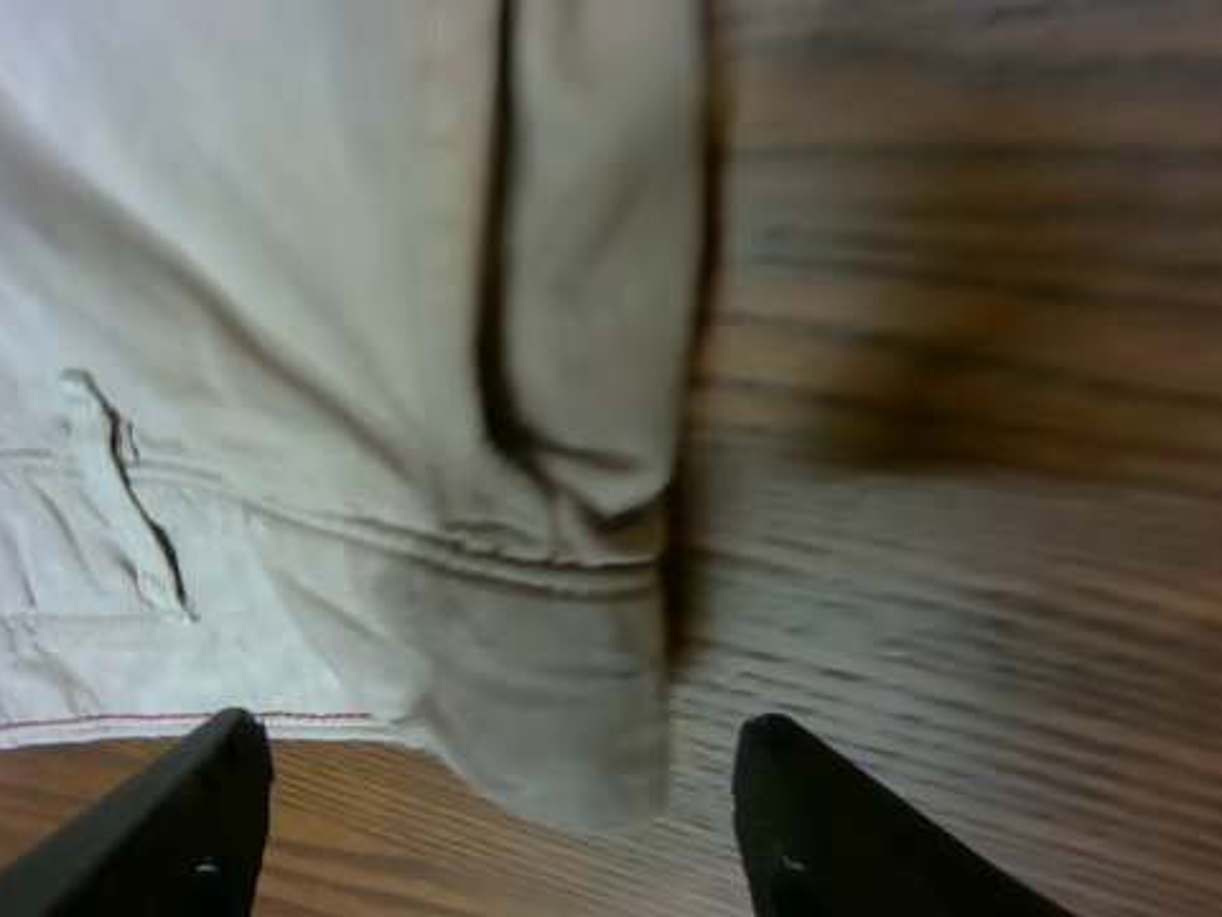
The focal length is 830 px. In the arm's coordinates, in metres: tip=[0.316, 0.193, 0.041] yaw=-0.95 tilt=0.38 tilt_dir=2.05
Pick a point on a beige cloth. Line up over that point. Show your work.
Beige cloth: at (192, 309)
Spot straight below the gripper: (610, 563)
Gap right in the picture ≈ -0.083 m
Gap up in the picture ≈ 0.036 m
Picture right, in the arm's axes = (cos(yaw), sin(yaw)) = (cos(-0.95), sin(-0.95)) = (0.582, -0.813)
Picture up, in the arm's axes = (-sin(yaw), cos(yaw)) = (0.813, 0.582)
Move = gap right × picture right + gap up × picture up = -0.083 × (0.582, -0.813) + 0.036 × (0.813, 0.582) = (-0.019, 0.088) m
Goal = tip + move = (0.316, 0.193) + (-0.019, 0.088) = (0.297, 0.281) m
Distance to move = √((-0.019)² + 0.088²) = 0.090 m
Lined up to begin with (within 0.02 m)? 0.090 ≥ 0.02, so no
